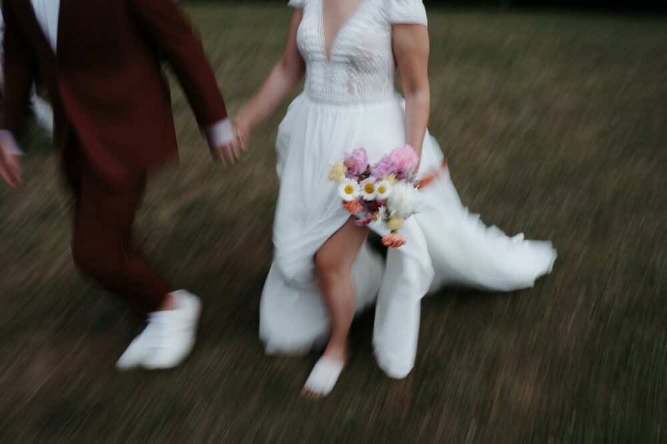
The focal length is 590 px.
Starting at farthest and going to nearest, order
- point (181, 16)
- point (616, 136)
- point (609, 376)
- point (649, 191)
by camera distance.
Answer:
point (616, 136) > point (649, 191) > point (609, 376) > point (181, 16)

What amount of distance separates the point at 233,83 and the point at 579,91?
317 centimetres

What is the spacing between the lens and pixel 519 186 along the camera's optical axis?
12.6 feet

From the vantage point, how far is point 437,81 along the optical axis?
551 centimetres

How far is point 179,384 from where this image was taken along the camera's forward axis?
2.53m

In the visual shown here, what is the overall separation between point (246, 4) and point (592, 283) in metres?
6.99

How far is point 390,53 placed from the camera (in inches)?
87.1

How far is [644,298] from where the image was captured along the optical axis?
9.46 feet

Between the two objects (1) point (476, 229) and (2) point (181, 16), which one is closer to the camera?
(2) point (181, 16)

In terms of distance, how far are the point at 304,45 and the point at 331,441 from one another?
1522mm

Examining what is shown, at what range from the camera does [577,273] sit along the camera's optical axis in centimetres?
305

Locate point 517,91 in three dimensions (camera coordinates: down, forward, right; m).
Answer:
(-1.17, 5.30, 1.65)

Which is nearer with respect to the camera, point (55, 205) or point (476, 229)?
point (476, 229)

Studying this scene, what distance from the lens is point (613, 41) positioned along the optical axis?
658 cm

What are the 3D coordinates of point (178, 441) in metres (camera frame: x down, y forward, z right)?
(0.85, 2.29, -0.60)

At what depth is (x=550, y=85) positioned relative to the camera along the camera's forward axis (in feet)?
17.7

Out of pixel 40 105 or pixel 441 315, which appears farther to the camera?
pixel 40 105

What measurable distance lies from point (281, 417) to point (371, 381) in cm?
41

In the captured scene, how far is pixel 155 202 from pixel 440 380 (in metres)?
2.23

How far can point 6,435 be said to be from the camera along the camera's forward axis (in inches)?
92.9

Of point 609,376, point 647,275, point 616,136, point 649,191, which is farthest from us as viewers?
point 616,136

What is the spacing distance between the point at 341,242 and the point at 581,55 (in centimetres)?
497

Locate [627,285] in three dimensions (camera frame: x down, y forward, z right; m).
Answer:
(0.32, 2.97, 1.47)
